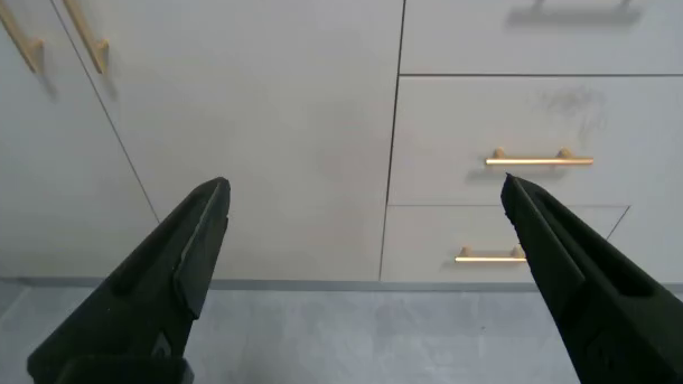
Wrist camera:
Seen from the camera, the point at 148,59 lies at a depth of 47.9 cm.
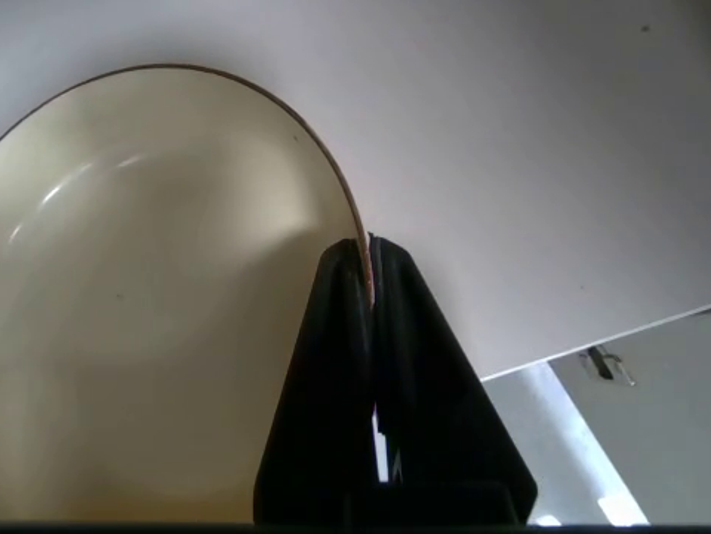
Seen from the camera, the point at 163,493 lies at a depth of 14.4 cm.
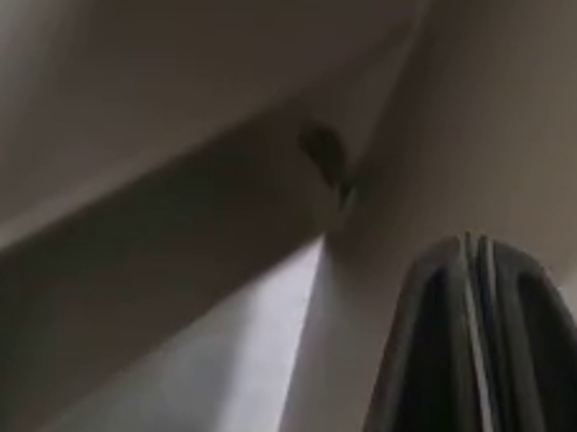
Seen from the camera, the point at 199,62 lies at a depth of 54.6 cm.
